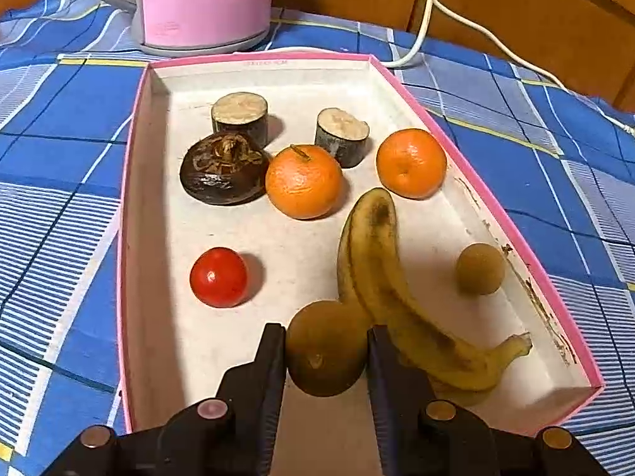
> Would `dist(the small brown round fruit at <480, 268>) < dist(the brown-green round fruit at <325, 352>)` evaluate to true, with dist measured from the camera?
no
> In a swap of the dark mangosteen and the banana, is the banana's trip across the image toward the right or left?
left
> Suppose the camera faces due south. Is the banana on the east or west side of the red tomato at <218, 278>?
west
